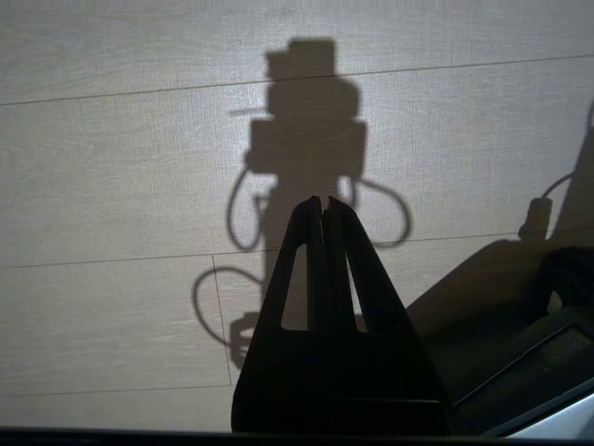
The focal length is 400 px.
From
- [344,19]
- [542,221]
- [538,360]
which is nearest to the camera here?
[538,360]

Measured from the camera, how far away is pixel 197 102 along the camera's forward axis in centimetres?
45.0

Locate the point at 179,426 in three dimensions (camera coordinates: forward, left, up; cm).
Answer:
(58.0, 17.2, -29.7)

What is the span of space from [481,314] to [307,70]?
377mm

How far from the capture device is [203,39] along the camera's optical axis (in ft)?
1.42

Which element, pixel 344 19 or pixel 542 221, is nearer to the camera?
pixel 344 19

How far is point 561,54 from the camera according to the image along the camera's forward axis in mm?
440

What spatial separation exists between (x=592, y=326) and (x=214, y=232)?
38.1 centimetres

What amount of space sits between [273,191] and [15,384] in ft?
1.54

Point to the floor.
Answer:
(75, 185)

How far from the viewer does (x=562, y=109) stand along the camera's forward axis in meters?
0.46

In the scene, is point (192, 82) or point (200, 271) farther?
point (200, 271)

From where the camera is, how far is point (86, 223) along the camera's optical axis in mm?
490

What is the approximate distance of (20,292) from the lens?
518 mm

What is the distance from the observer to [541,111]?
0.46m

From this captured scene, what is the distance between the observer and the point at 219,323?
1.738 feet

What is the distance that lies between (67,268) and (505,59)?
57.4 cm

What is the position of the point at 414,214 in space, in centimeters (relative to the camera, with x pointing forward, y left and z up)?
(49.0, -14.1, 1.0)
